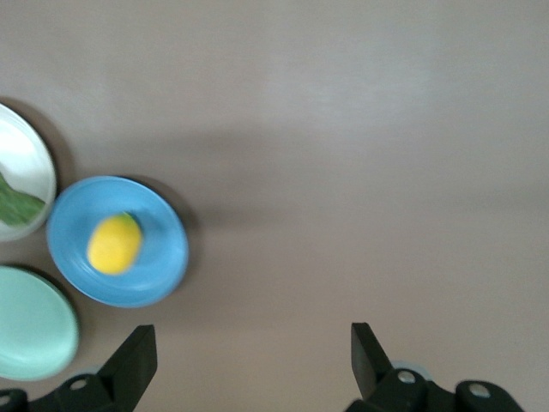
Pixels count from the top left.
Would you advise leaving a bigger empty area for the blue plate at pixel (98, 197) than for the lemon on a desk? Yes
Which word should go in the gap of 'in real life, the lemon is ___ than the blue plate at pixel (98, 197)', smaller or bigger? Smaller
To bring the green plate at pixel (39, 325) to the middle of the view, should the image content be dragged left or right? Right
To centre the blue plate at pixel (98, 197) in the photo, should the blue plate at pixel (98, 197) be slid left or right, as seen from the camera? Right
